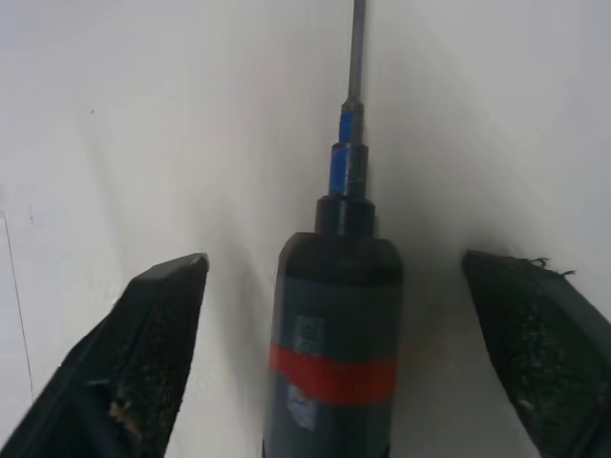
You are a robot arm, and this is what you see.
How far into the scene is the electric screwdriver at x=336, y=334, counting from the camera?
75 mm
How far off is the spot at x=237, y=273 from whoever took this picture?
121 mm
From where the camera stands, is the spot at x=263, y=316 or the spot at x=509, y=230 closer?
The spot at x=509, y=230
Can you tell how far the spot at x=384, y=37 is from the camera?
105 mm
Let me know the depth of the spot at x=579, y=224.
89 mm
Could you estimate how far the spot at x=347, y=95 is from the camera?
107 mm
